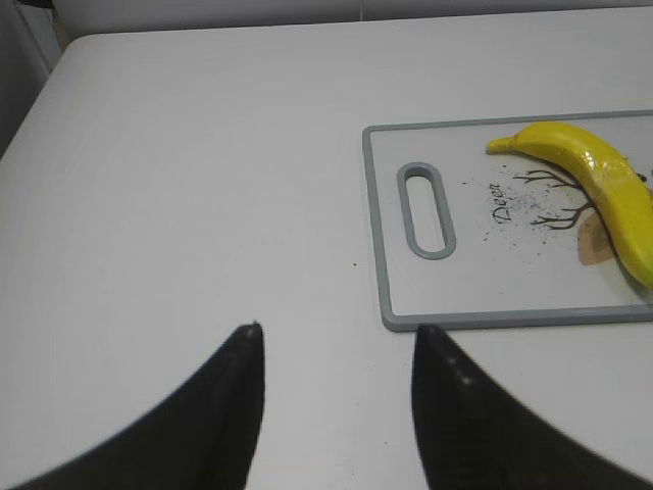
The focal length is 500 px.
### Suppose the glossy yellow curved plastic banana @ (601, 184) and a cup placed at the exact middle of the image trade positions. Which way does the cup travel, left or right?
Right

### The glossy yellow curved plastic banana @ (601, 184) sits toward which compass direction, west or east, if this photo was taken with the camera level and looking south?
West

